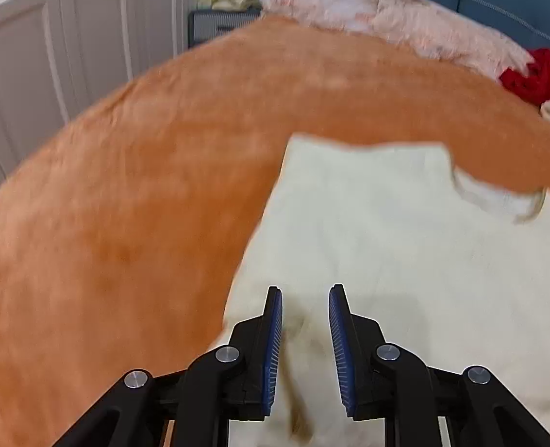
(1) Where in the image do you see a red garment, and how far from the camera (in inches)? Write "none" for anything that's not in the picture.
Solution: (538, 76), 29.9 in
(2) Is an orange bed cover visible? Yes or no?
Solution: yes
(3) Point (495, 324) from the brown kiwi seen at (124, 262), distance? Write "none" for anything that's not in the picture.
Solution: none
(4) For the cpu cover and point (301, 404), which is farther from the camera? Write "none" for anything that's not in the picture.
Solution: none
